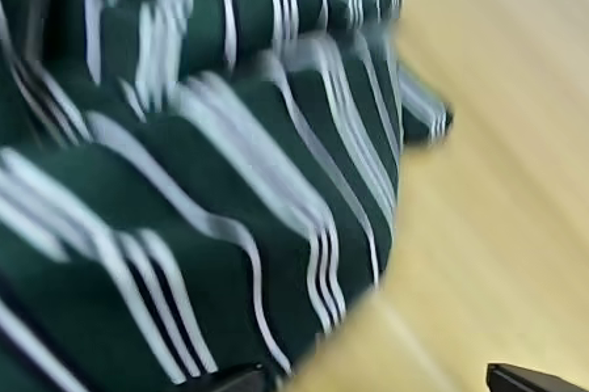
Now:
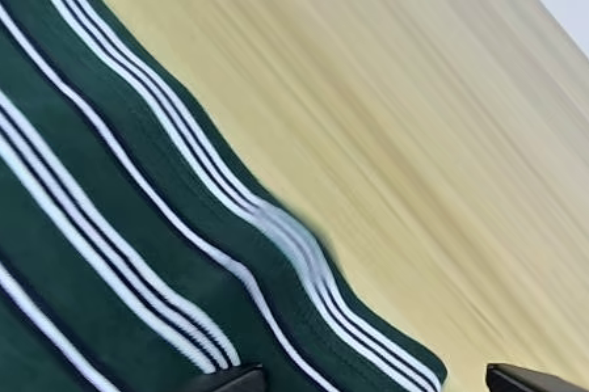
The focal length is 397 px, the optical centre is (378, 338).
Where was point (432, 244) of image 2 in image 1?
[510, 209]
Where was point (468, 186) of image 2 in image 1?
[548, 164]
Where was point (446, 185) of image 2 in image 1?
[527, 162]
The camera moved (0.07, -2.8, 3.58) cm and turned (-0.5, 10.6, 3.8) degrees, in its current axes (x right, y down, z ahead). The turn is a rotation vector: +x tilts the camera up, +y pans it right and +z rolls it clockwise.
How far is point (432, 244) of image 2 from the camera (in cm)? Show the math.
In image 1: (510, 209)
Lens distortion: small
Without the rotation = (510, 209) rotated by (0.5, -10.6, -3.8) degrees = (424, 205)
Disparity in y = 205 − 244 = -39 px
Pixels from centre = 205 − 338 = -133 px
Depth = (focal length × move down − pixels from centre × move ahead) / disparity = (397 × (-2.8) − (-133) × 3.58) / (-39) = (-1111.6 − (-476.14)) / (-39) = -635.46 / (-39) = 16.3 cm
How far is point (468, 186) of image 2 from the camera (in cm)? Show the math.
In image 1: (548, 164)
Lens distortion: small
Without the rotation = (548, 164) rotated by (0.5, -10.6, -3.8) degrees = (456, 162)
Disparity in y = 162 − 186 = -24 px
Pixels from centre = 162 − 338 = -176 px
Depth = (focal length × move down − pixels from centre × move ahead) / disparity = (397 × (-2.8) − (-176) × 3.58) / (-24) = (-1111.6 − (-630.08)) / (-24) = -481.52 / (-24) = 20.1 cm
